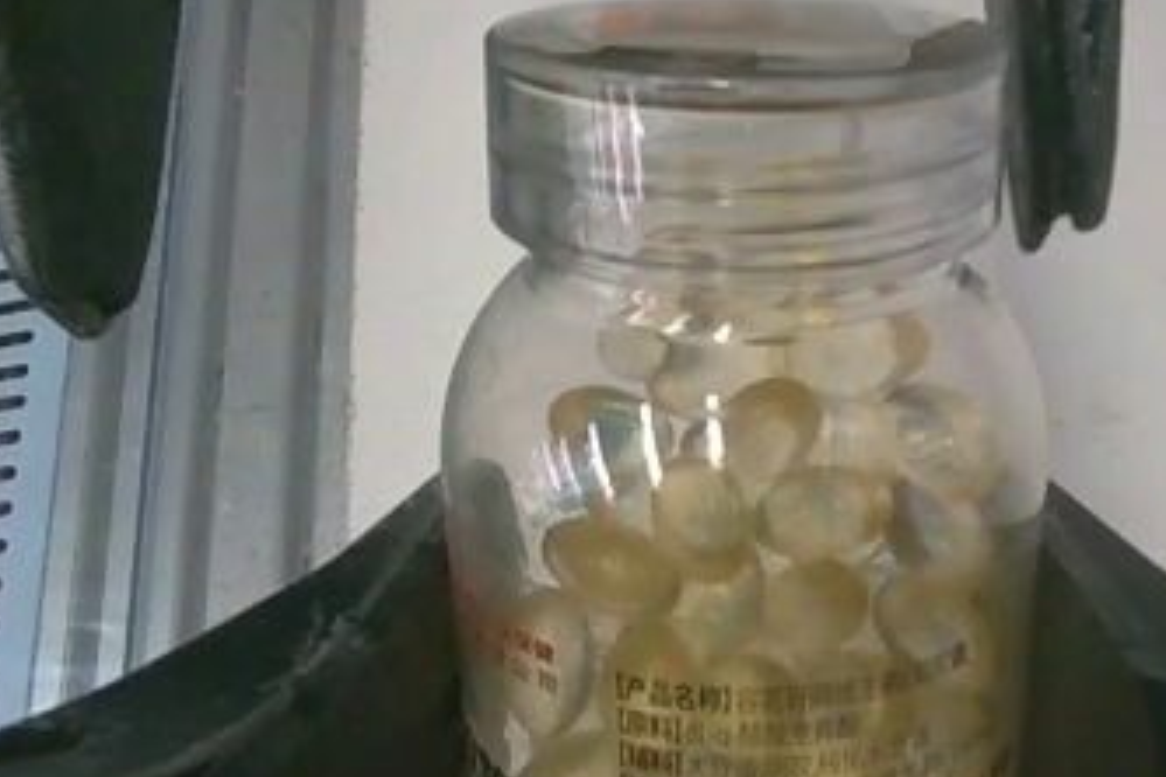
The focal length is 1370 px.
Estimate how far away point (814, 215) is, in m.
0.092
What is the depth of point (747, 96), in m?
0.088
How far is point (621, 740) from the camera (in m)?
0.099
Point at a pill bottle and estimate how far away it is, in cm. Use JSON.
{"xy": [744, 407], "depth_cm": 9.5}
